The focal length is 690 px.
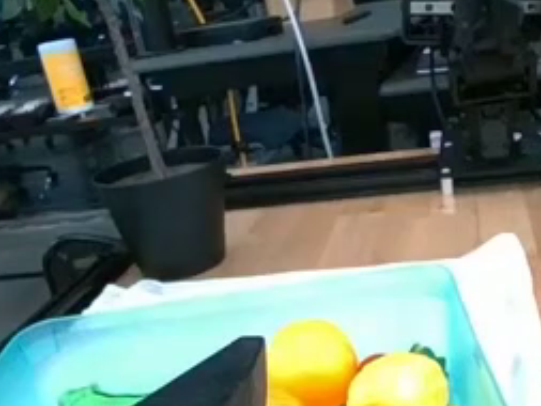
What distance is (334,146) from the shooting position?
3.640ft

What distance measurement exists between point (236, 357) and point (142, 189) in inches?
20.46

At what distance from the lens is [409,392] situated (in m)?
0.314

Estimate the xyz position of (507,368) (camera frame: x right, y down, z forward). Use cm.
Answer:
(14.0, 9.8, 39.0)

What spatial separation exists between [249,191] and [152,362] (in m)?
0.410

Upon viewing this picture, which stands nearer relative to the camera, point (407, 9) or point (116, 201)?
point (407, 9)

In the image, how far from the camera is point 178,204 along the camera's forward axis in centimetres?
61.2

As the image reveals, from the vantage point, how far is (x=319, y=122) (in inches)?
43.28

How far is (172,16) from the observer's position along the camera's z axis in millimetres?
1245

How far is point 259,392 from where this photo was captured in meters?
0.097

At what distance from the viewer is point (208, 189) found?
0.626 metres

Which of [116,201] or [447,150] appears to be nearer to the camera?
[116,201]

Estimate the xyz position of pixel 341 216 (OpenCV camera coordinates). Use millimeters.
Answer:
(74, 15, 713)

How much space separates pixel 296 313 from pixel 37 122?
1.868m

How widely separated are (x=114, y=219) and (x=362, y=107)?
54.4cm

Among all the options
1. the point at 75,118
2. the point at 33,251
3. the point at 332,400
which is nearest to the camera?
the point at 332,400

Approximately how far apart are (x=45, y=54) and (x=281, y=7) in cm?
119.2

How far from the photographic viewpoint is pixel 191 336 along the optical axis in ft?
1.384

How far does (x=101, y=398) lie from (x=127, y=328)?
4.4 cm

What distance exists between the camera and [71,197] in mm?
3827

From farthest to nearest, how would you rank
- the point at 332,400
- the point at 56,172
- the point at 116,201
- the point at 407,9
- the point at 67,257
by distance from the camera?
1. the point at 56,172
2. the point at 67,257
3. the point at 116,201
4. the point at 407,9
5. the point at 332,400

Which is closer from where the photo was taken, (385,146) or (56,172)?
(385,146)

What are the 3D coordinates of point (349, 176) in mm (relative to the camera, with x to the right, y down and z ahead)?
(93, -30, 796)
